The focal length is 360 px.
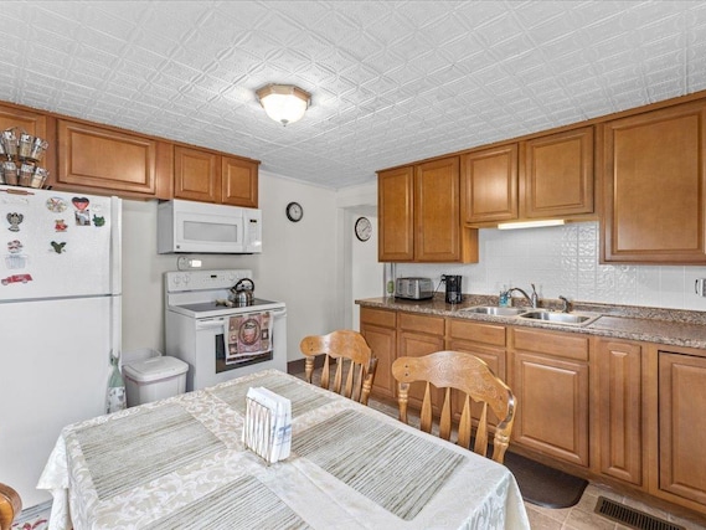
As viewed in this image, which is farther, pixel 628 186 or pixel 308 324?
pixel 308 324

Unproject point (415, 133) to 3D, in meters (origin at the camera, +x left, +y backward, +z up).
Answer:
(-0.45, -2.56, 0.95)

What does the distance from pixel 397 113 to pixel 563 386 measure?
1.95m

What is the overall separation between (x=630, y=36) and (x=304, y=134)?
1882mm

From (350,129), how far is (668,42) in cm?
168

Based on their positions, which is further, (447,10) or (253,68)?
(253,68)

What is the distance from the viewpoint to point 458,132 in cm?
253

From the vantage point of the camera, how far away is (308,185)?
13.6 feet

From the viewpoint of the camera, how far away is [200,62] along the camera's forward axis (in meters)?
1.67

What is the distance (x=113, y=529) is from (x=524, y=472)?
2.24 meters

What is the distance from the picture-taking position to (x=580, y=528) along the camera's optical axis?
1.74 metres

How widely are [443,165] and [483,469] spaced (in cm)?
255

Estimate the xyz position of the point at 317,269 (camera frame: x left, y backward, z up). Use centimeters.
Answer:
(43, -426, -6)

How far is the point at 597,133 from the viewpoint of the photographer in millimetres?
2262

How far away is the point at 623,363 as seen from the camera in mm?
1915

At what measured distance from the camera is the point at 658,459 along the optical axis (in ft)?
5.97

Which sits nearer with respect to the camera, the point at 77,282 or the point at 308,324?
the point at 77,282

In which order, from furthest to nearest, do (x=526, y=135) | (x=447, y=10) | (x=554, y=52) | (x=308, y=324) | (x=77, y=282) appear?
(x=308, y=324) → (x=526, y=135) → (x=77, y=282) → (x=554, y=52) → (x=447, y=10)

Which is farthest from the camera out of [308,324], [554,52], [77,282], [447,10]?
[308,324]

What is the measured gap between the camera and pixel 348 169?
3.52m

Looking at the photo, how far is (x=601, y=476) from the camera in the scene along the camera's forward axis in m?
2.01

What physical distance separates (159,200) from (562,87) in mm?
2923

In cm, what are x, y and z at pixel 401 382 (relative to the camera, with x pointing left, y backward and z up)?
(-19, -142, -47)
